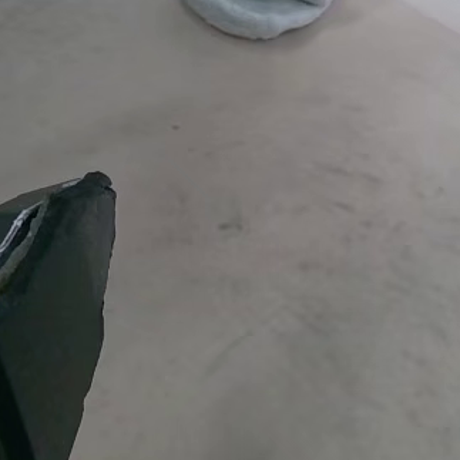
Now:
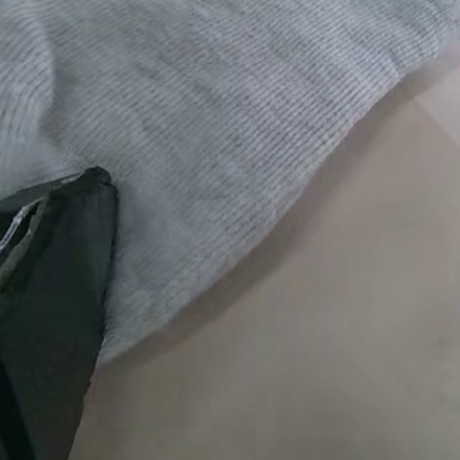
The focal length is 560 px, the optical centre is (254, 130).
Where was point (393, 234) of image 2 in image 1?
[360, 16]
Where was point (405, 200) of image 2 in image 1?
[363, 6]
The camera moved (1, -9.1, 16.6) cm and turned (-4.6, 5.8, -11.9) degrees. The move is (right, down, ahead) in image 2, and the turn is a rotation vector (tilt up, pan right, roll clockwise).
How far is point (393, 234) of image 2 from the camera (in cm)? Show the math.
Same point in image 1: (360, 16)
Lens distortion: small
Corrected for the turn = (360, 16) rotated by (4.6, -5.8, 11.9) degrees = (330, -10)
Parallax in y = -10 - 234 = -244 px
Pixels from centre = -10 - 130 = -140 px
Depth = (focal length * move down - pixels from centre * move ahead) / parallax = (560 * (-9.1) - (-140) * 16.6) / (-244) = (-5096 - (-2324)) / (-244) = -2772 / (-244) = 11.4 cm
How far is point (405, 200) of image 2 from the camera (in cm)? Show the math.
Same point in image 1: (363, 6)
Lens distortion: small
Corrected for the turn = (363, 6) rotated by (4.6, -5.8, 11.9) degrees = (335, -20)
Parallax in y = -20 - 200 = -220 px
Pixels from centre = -20 - 130 = -150 px
Depth = (focal length * move down - pixels from centre * move ahead) / parallax = (560 * (-9.1) - (-150) * 16.6) / (-220) = (-5096 - (-2490)) / (-220) = -2606 / (-220) = 11.8 cm
